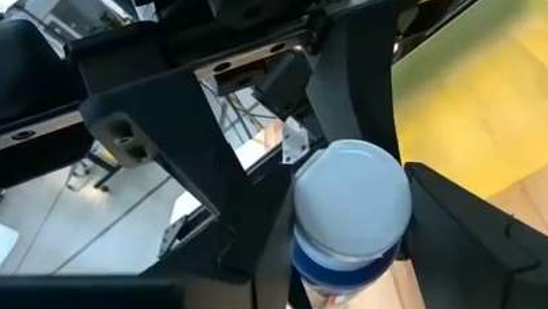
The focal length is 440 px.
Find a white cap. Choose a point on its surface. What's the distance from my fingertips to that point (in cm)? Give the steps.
Where the fingertips would meet: at (351, 180), depth: about 11.0 cm
White cap: at (353, 193), depth: about 9.5 cm
Ahead = object depth - fingertip depth = 9.5 - 11.0 = -1.5 cm
Right of the fingertips: about -0.1 cm
Down from the fingertips: about 0.0 cm
Total distance = sqrt(ahead^2 + right^2 + down^2) = sqrt((-1.5)^2 + (-0.1)^2 + 0.0^2) = 1.5 cm
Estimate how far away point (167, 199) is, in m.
3.332
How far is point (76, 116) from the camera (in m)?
0.122
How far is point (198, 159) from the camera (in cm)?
11.6
